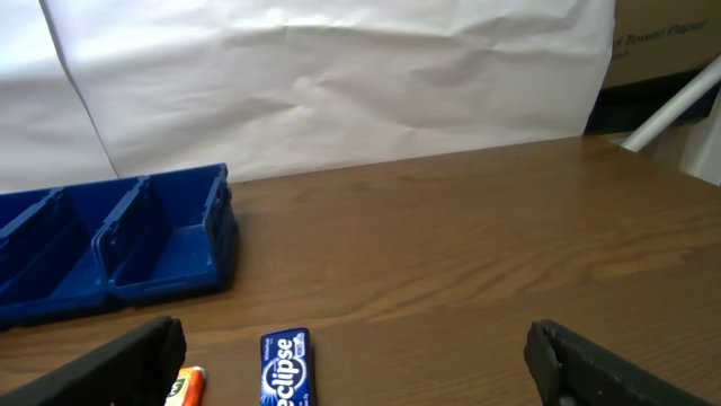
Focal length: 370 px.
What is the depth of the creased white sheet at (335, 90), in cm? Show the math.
Actual size ≈ 80.3 cm
Edge pixels: (80, 90), (597, 90)
Size in the image = 597 − 80 = 517 px
Depth = focal length × actual size ÷ size in the image = 370 × 80.3 ÷ 517 = 57.5 cm
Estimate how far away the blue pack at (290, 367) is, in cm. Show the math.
Actual size ≈ 3.5 cm
Edge pixels: (261, 367), (310, 367)
Size in the image = 310 − 261 = 49 px
Depth = focal length × actual size ÷ size in the image = 370 × 3.5 ÷ 49 = 26.4 cm
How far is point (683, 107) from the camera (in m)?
0.75
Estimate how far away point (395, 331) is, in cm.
31.6
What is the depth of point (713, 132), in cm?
80.9
